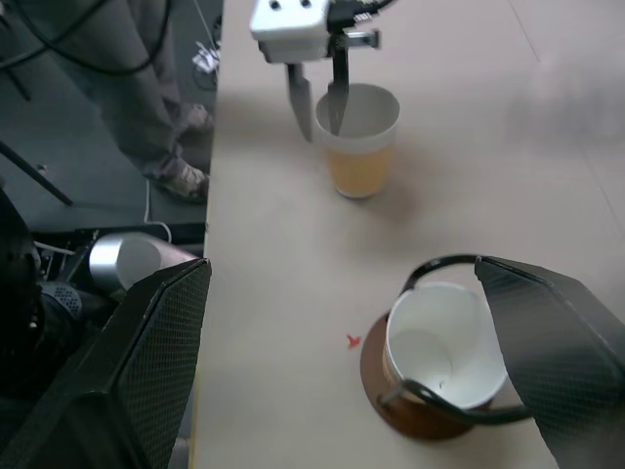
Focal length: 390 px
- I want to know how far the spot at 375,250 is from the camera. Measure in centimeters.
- 35.3 centimeters
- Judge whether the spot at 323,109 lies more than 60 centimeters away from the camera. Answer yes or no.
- no
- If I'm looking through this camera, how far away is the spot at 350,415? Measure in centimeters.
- 29.1 centimeters
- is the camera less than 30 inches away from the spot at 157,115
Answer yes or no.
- no
